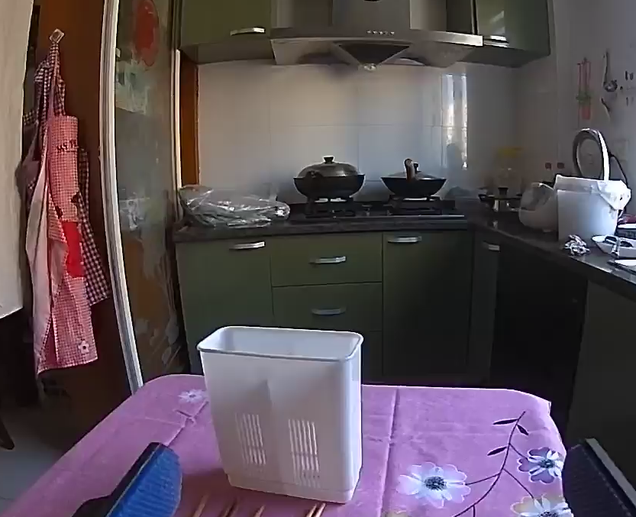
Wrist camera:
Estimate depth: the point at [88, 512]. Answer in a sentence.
From the lens, the point at [88, 512] is about 0.08 meters away.
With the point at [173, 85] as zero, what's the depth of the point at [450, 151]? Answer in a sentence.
The front-to-back separation from the point at [173, 85] back to the point at [450, 151] is 0.43 meters.
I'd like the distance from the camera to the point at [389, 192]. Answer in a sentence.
The camera is separated from the point at [389, 192] by 2.41 meters.
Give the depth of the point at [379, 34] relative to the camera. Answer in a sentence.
The depth of the point at [379, 34] is 1.90 meters.
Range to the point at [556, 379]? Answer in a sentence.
Measured from the camera, the point at [556, 379] is 1.24 meters away.
